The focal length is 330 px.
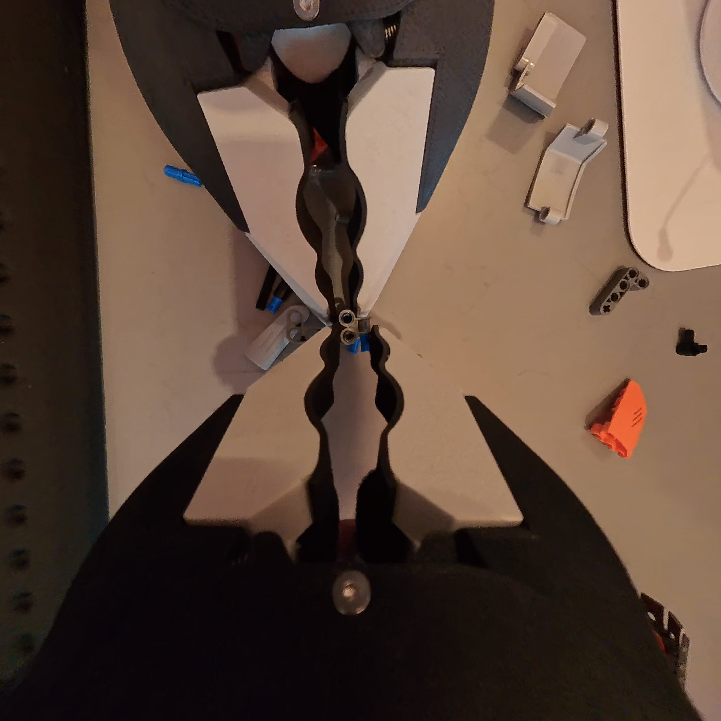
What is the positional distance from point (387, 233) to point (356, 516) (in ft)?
0.497

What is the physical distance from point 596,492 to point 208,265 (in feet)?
0.854

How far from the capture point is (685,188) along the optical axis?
191 mm

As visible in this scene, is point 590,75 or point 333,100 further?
point 590,75

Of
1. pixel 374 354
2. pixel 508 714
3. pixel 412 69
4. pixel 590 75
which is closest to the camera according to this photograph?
pixel 508 714

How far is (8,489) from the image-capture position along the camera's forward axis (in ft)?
0.483

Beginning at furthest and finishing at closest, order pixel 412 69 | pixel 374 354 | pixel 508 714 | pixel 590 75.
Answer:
1. pixel 590 75
2. pixel 374 354
3. pixel 412 69
4. pixel 508 714

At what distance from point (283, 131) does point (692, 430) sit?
278mm

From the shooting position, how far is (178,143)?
96mm

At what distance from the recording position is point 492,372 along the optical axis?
7.57 inches

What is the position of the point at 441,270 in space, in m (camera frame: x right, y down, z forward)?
(0.044, -0.049, 0.183)

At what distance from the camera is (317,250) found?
128 millimetres

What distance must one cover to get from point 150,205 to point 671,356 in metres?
0.302

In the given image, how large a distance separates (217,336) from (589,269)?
8.24 inches

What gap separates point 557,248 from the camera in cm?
18.9

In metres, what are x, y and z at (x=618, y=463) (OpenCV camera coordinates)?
(0.157, 0.063, 0.207)

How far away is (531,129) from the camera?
18.1cm

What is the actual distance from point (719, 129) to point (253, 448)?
0.954ft

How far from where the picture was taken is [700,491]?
216 millimetres

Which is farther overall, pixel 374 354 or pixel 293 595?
pixel 374 354

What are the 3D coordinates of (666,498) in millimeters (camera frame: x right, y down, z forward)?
(192, 87, 214)

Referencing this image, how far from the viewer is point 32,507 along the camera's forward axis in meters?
0.150
